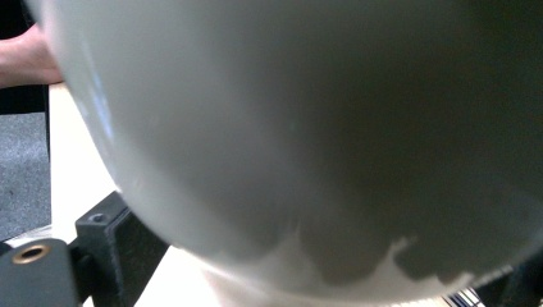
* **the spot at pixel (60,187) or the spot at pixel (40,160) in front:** the spot at pixel (60,187)
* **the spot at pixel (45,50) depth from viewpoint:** 31.3 cm
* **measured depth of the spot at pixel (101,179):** 23.6 cm
